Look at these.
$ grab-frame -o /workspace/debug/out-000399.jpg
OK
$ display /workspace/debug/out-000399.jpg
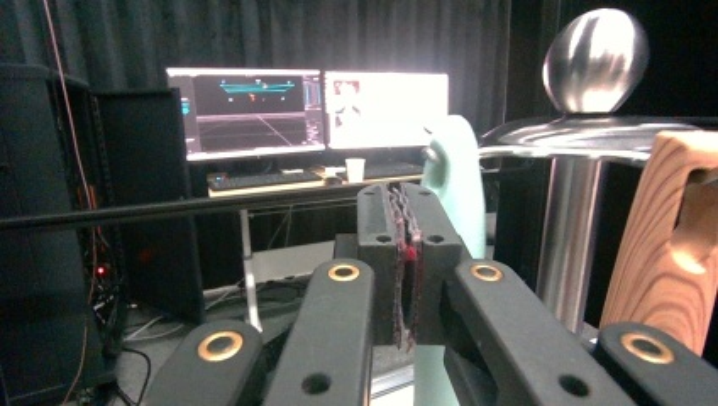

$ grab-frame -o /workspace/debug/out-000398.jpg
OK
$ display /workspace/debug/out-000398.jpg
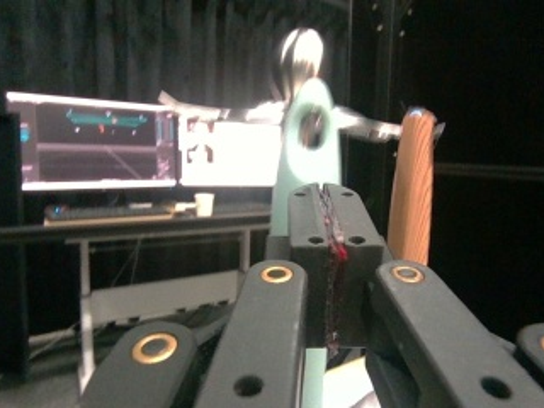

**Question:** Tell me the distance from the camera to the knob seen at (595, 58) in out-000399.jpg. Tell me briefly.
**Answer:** 0.12 m or so.

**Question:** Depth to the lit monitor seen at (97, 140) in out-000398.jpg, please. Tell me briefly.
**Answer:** Depth: 1.47 m.

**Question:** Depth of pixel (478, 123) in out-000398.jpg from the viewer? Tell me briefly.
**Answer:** Maybe 1.26 m.

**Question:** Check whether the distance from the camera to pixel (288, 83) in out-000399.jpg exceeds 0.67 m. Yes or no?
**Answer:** Yes.

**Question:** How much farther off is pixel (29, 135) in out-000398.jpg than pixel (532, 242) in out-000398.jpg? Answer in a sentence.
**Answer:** It's 0.24 m deeper.

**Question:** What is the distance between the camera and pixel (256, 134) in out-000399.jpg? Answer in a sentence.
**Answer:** The camera is 1.50 m from pixel (256, 134) in out-000399.jpg.

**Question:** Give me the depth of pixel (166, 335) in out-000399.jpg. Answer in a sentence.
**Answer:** It's roughly 1.73 m from the lens.

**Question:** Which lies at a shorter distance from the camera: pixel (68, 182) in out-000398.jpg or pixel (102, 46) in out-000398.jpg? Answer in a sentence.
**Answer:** Pixel (68, 182) in out-000398.jpg is closer to the camera.

